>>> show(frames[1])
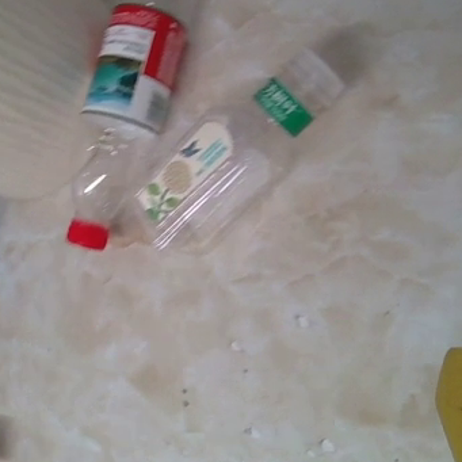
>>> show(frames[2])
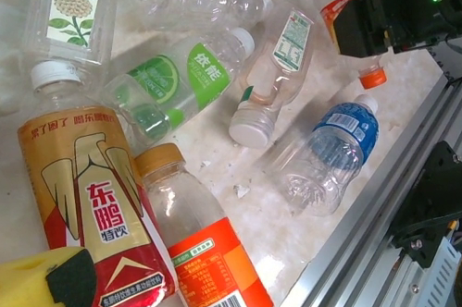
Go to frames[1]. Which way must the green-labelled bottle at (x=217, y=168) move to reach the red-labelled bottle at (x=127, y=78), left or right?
Left.
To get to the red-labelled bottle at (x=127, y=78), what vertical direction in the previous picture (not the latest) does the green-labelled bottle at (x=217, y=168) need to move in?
Up.
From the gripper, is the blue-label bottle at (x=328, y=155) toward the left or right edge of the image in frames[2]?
Right.
